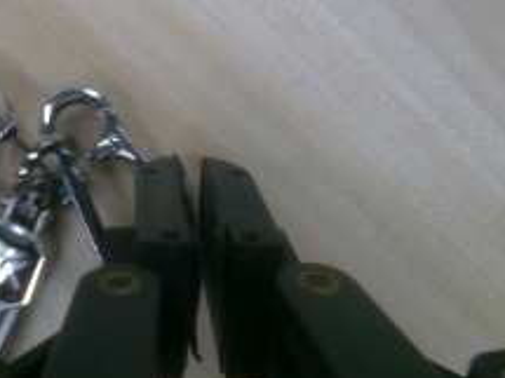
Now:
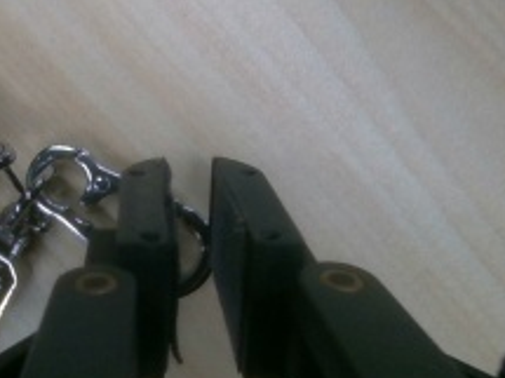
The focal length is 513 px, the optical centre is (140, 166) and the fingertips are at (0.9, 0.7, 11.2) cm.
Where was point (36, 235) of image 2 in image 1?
[60, 207]
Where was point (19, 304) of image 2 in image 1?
[51, 278]
